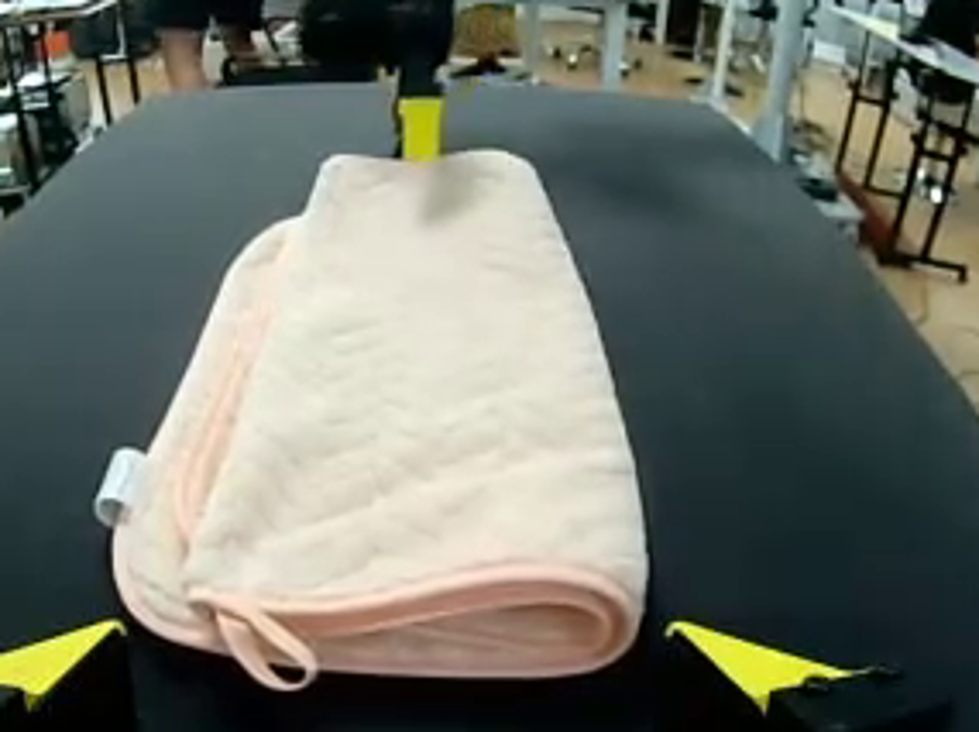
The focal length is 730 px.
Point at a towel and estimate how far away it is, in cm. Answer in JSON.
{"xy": [393, 489], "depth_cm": 25.6}
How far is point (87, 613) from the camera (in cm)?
24.8
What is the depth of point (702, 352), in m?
0.370
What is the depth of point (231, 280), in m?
0.433
